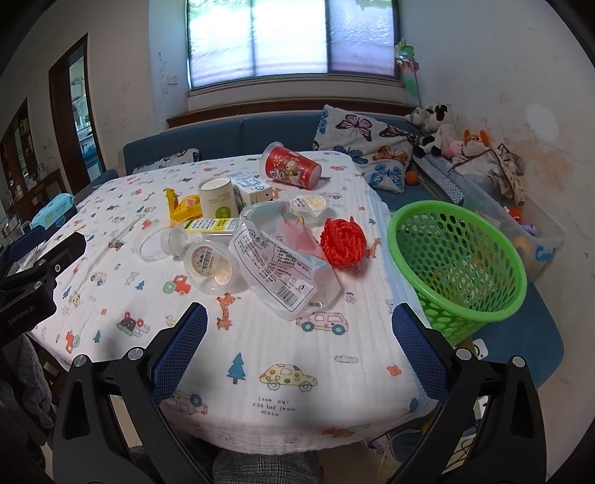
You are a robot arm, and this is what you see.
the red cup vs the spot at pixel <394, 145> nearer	red cup
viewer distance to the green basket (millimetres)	420
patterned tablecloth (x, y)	<260, 335>
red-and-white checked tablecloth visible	False.
